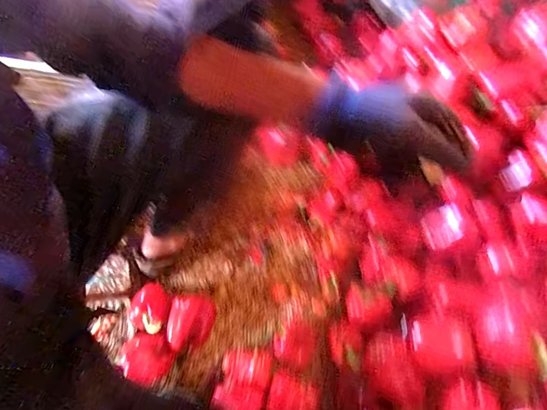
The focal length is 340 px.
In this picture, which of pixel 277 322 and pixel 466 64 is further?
pixel 466 64

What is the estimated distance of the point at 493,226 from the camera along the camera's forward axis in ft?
2.251

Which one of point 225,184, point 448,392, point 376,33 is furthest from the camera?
point 376,33

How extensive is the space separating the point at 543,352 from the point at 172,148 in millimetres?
725

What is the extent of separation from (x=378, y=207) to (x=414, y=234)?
100 mm

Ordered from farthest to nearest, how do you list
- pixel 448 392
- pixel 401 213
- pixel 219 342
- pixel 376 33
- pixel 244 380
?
1. pixel 376 33
2. pixel 401 213
3. pixel 219 342
4. pixel 244 380
5. pixel 448 392

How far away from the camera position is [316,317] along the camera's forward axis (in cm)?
70.8

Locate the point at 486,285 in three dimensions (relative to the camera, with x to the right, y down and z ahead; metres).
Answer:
(0.394, 0.150, 0.632)

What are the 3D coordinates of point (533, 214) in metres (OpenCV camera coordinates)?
(0.498, 0.019, 0.654)

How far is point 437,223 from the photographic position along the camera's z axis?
2.335 feet

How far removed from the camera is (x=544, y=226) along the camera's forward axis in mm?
642

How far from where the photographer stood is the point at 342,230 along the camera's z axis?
77.3 centimetres

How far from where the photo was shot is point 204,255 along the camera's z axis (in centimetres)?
77.7

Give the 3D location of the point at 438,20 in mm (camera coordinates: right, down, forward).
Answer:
(402, -451, 834)

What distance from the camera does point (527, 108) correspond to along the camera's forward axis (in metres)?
0.733

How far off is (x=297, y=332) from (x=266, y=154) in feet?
1.414

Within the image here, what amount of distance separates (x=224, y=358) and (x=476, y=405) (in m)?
0.430

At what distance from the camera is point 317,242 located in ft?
2.576

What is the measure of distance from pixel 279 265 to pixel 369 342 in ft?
0.806

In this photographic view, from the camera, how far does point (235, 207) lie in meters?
0.832

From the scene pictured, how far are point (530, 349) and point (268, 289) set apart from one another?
1.520ft

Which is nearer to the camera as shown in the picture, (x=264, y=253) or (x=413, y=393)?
(x=413, y=393)

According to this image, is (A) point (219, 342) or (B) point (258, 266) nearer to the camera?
(A) point (219, 342)
